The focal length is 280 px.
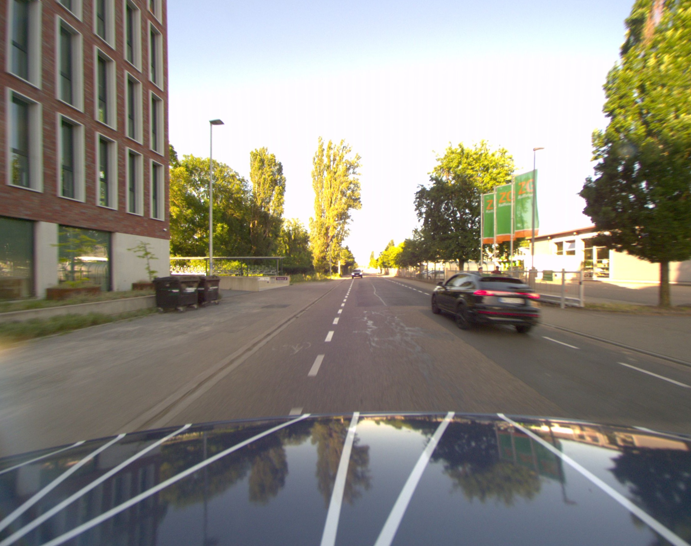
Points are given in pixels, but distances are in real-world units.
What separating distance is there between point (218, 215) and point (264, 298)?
41.4 metres

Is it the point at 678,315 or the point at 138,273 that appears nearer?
the point at 678,315

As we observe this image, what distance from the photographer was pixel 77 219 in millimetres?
10881

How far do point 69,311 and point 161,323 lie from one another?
6.92 ft

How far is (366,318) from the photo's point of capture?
31.4 feet

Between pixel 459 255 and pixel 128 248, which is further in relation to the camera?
pixel 459 255

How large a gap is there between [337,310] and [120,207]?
34.4ft

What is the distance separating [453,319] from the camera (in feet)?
26.2

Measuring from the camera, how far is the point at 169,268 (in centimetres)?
1559

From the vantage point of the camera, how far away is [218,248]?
1745 inches

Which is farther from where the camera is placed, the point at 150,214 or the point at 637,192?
the point at 150,214

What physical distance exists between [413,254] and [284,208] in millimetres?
33019

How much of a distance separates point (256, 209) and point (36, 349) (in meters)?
56.4

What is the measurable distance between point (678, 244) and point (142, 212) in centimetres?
2317

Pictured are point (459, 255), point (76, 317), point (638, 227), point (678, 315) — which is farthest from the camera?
point (459, 255)

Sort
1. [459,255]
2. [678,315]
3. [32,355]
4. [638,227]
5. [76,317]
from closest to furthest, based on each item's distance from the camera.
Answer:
[32,355], [76,317], [678,315], [638,227], [459,255]

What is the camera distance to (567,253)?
132 ft

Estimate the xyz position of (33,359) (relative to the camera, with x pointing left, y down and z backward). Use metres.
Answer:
(5.94, 1.65, -5.62)

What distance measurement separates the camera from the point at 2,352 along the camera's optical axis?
5.98m

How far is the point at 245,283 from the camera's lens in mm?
21653

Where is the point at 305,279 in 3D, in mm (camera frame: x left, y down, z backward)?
(5601, 926, -40858)

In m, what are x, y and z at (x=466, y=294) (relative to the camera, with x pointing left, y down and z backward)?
(-3.12, 0.54, -7.06)

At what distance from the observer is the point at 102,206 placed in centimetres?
1235
